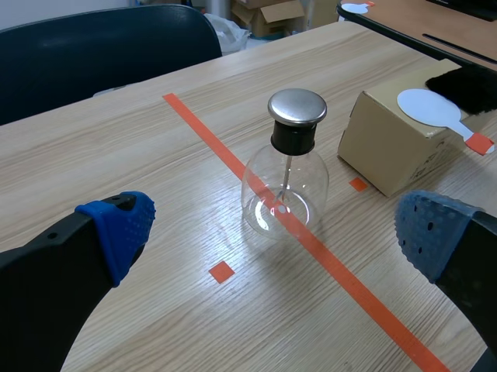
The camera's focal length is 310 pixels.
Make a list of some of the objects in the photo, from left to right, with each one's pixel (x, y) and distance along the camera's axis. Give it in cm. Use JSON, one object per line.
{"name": "black chair", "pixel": [46, 65], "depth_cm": 51.1}
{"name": "white plastic bag", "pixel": [231, 38], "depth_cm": 194.4}
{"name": "brown cardboard box", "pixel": [266, 21], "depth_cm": 198.6}
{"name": "clear glass pump bottle", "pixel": [286, 175], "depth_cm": 28.9}
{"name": "brown cardboard box", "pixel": [390, 149], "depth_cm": 36.0}
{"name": "white paper cutout", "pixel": [427, 107], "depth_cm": 34.7}
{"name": "black fluffy object", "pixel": [473, 89], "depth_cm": 36.4}

